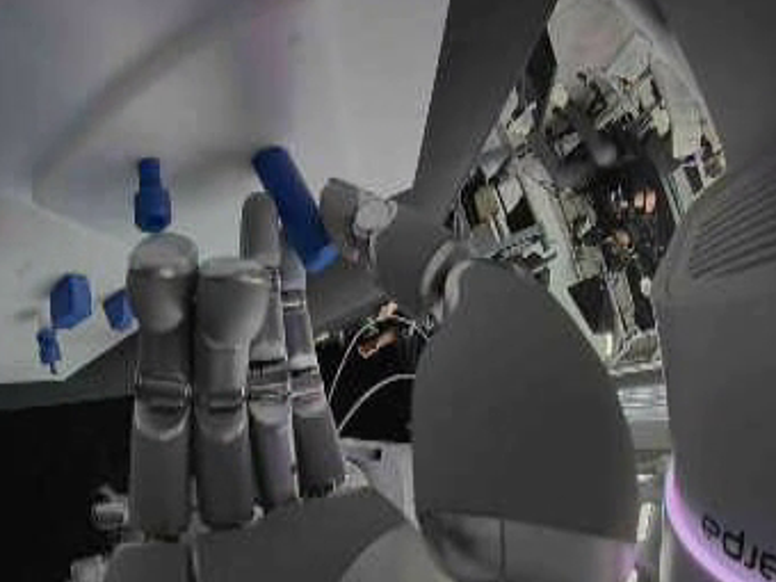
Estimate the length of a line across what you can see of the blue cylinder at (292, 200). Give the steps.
True size ≈ 4.7 cm
Opposite edges: (268, 149), (323, 267)
Apparent size = √((323 - 268)² + (267 - 149)²) = 130 px
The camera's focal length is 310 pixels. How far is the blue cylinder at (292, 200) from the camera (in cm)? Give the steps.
Depth = focal length × true size / apparent size = 310 × 4.7 / 130 = 11.2 cm
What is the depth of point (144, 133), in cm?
8.1
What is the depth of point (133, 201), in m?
0.11
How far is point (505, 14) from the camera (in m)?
0.10
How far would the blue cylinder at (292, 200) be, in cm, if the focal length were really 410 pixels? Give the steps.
Depth = focal length × true size / apparent size = 410 × 4.7 / 130 = 14.8 cm
